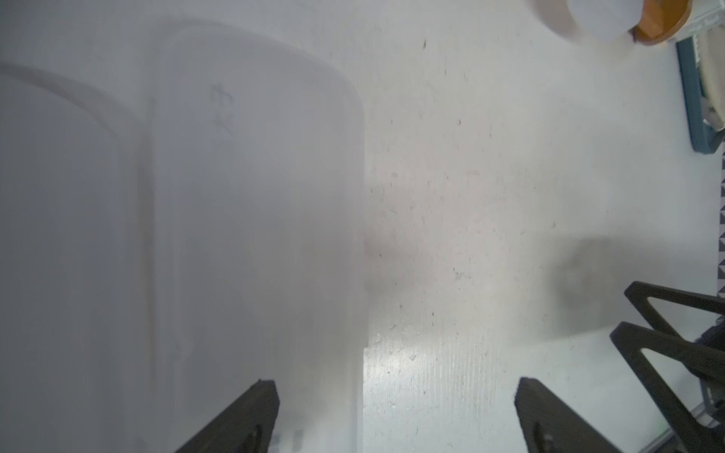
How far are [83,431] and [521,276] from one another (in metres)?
0.245

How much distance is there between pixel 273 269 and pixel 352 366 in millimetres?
64

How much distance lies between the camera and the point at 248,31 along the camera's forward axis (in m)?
0.112

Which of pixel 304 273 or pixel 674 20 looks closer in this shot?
pixel 304 273

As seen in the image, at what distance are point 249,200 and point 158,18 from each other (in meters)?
0.071

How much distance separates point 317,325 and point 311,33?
136mm

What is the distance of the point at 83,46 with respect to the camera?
8.9 centimetres

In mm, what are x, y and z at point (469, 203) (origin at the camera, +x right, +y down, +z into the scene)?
(60, -25, 176)

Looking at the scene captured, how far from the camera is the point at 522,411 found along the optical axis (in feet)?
0.299

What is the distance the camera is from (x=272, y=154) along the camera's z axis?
117mm

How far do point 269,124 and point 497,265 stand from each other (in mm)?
169

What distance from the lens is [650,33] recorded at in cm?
25.8

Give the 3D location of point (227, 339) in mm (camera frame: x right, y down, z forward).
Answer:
(-67, 39, 109)

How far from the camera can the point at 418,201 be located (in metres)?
0.156

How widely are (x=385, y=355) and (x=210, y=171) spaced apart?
0.122 meters

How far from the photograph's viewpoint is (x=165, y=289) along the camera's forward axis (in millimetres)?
99

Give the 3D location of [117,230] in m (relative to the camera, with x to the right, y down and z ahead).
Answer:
(-0.097, -0.004, 0.093)

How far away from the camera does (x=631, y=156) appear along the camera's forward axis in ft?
0.957

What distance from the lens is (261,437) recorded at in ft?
0.281

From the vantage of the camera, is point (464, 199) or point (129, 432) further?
point (464, 199)

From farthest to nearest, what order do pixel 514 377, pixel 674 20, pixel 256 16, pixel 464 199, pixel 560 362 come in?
pixel 674 20
pixel 560 362
pixel 514 377
pixel 464 199
pixel 256 16

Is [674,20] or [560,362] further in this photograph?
[674,20]

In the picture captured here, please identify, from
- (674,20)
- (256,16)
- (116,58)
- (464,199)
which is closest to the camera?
(116,58)
